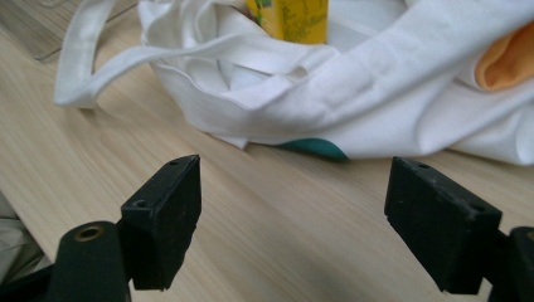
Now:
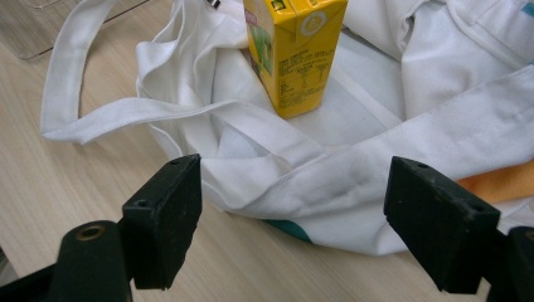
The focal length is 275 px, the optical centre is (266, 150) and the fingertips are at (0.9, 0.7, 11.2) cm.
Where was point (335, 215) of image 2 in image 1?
[364, 118]
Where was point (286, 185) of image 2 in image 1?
[304, 89]
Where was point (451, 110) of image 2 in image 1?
out of view
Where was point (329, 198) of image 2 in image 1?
[353, 96]
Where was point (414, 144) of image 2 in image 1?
[434, 18]
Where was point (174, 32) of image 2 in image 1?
out of view
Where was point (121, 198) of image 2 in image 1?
[137, 158]
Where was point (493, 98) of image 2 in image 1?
out of view
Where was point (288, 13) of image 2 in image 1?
out of view
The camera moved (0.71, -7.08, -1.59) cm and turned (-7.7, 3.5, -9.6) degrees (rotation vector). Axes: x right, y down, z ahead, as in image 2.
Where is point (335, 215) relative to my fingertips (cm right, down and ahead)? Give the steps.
In image 1: (364, 118)
Lens distortion: small
Corrected for the turn = (364, 118) rotated by (7.7, -3.5, 9.6) degrees = (354, 97)
Disparity in y = 97 − 215 = -118 px
Pixels from centre = 97 − 150 = -53 px
Depth = (focal length × move down − pixels from centre × move ahead) ÷ disparity = (275 × (-7.08) − (-53) × (-1.59)) ÷ (-118) = (-1947 − 84.27) ÷ (-118) = -2031.27 ÷ (-118) = 17.2 cm
Right of the camera = (x − centre x) × depth ÷ focal length = (335 − 266) × 17.2 ÷ 275 = 4.3 cm
Down from the camera = (y − centre y) × depth ÷ focal length = (215 − 150) × 17.2 ÷ 275 = 4.1 cm
Offset = (right, down, depth) − fingertips = (4.3, 4.1, 17.2) − (0.9, 0.7, 11.2) = (3.4, 3.4, 6.0) cm
If I closed now, would that point be between the fingertips? no
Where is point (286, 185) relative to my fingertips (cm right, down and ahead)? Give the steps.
In image 1: (304, 89)
Lens distortion: small
Corrected for the turn = (304, 89) rotated by (7.7, -3.5, 9.6) degrees = (301, 56)
Disparity in y = 56 − 185 = -129 px
Pixels from centre = 56 − 150 = -94 px
Depth = (focal length × move down − pixels from centre × move ahead) ÷ disparity = (275 × (-7.08) − (-94) × (-1.59)) ÷ (-129) = (-1947 − 149.46) ÷ (-129) = -2096.46 ÷ (-129) = 16.3 cm
Right of the camera = (x − centre x) × depth ÷ focal length = (286 − 266) × 16.3 ÷ 275 = 1.2 cm
Down from the camera = (y − centre y) × depth ÷ focal length = (185 − 150) × 16.3 ÷ 275 = 2.1 cm
Offset = (right, down, depth) − fingertips = (1.2, 2.1, 16.3) − (0.9, 0.7, 11.2) = (0.3, 1.4, 5.1) cm
If I closed now, would that point be between the fingertips? no
